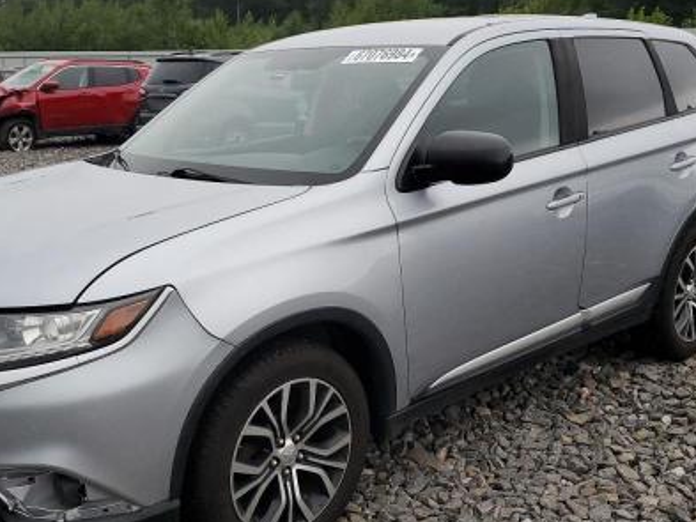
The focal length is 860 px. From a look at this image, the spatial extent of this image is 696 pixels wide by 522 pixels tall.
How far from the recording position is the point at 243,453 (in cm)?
271

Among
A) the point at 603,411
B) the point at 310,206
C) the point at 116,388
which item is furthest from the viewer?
the point at 603,411

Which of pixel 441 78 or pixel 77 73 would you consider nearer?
pixel 441 78

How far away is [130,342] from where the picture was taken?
2350mm

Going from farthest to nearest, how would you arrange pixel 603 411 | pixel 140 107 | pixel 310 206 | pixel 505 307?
pixel 140 107, pixel 603 411, pixel 505 307, pixel 310 206

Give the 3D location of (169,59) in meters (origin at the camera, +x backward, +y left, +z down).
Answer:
(-15.06, 3.14, -3.53)

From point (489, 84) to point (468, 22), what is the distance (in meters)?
0.40

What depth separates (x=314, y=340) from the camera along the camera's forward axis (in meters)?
2.85

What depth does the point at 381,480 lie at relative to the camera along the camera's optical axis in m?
3.46

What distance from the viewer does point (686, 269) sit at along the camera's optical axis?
454 centimetres

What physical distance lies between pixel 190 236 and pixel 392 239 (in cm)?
74

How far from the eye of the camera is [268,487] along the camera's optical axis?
2796 millimetres

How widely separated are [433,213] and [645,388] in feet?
6.29

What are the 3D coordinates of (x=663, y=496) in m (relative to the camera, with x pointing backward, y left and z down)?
(-3.38, -1.23, 0.93)

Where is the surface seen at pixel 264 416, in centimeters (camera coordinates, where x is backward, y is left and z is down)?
(-271, 27, 50)

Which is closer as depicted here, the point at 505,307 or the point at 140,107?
the point at 505,307

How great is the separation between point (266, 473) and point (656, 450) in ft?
6.21

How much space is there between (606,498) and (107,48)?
5224cm

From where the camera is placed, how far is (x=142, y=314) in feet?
7.81

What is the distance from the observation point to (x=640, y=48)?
4391mm

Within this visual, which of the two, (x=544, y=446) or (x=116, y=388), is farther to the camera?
(x=544, y=446)

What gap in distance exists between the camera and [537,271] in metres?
3.54

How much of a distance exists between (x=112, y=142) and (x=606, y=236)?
14.4 metres
